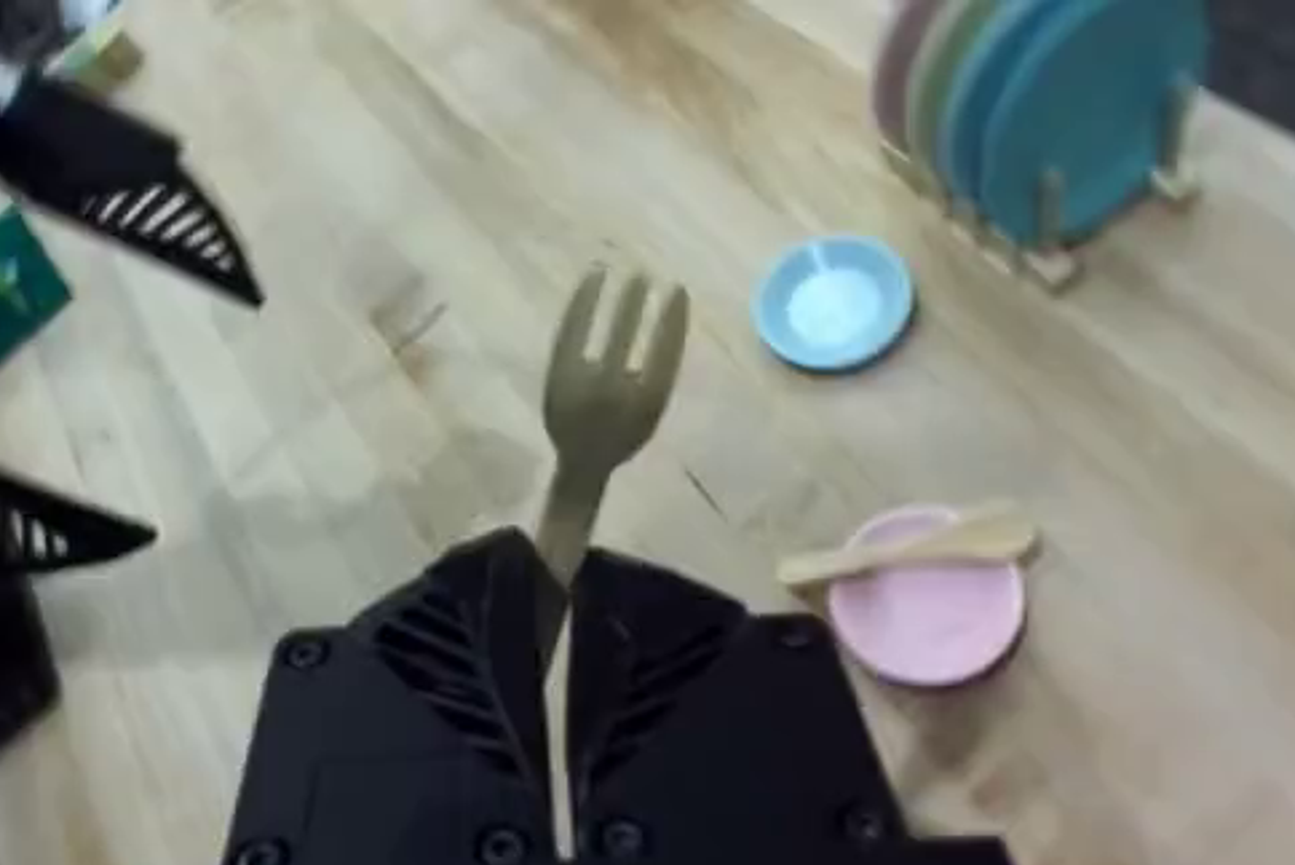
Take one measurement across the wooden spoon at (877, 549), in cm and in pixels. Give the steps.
True size ≈ 10.6 cm
Edges: (783, 563), (1037, 527)
Size in the image = √((1037 - 783)² + (563 - 527)²) = 257 px
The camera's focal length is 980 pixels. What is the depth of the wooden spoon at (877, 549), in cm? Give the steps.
Distance = focal length · true size / size in the image = 980 · 10.6 / 257 = 40.4 cm
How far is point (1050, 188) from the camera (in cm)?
42.0
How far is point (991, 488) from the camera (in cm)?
44.3
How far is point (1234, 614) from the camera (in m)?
0.39
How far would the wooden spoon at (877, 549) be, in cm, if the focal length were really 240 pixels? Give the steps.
Distance = focal length · true size / size in the image = 240 · 10.6 / 257 = 9.9 cm
